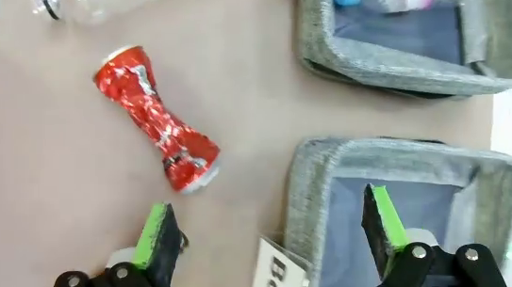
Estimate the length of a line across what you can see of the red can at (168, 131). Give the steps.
Real size: about 12.8 cm
Opposite edges: (111, 54), (207, 183)
Size in pixels = sqrt((207 - 111)^2 + (183 - 54)^2) = 161 px
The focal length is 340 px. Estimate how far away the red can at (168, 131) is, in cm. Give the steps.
Distance = focal length * real size / size in pixels = 340 * 12.8 / 161 = 27.0 cm
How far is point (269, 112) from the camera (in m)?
0.32
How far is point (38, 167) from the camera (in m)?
0.28
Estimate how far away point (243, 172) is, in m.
0.31
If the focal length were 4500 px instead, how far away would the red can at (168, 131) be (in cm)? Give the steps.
Distance = focal length * real size / size in pixels = 4500 * 12.8 / 161 = 357.8 cm
